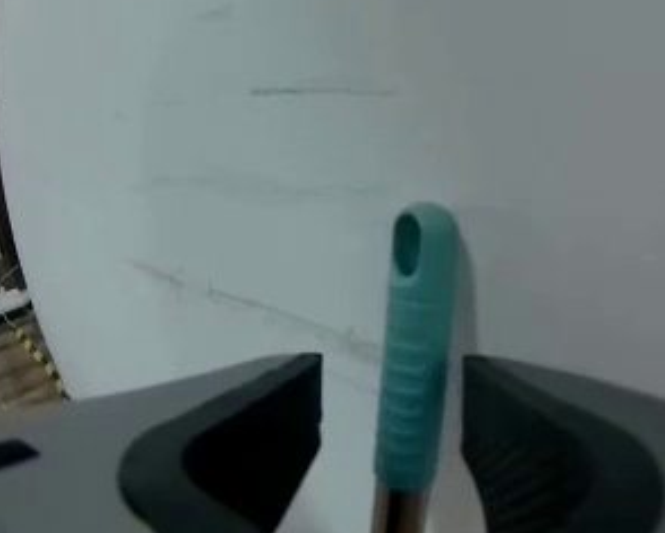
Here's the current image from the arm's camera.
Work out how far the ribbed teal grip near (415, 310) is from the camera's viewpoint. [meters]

Around 0.115 m.

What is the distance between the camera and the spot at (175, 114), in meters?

Around 0.185 m.

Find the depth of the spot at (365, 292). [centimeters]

Around 14.7 cm.

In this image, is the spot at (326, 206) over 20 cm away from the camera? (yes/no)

No.

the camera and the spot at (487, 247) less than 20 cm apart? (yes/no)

Yes.

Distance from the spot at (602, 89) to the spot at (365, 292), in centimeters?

Around 11.6 cm.

